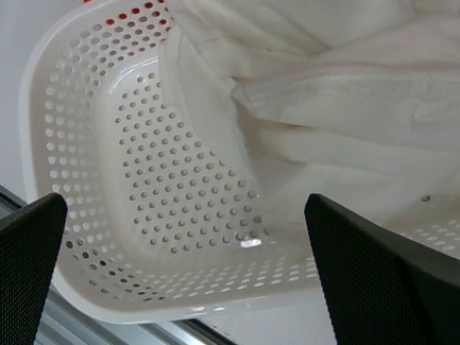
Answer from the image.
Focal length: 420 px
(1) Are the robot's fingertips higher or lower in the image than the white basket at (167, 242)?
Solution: Higher
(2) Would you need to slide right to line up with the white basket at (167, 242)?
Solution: No
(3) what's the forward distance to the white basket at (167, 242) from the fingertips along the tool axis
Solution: 84 millimetres
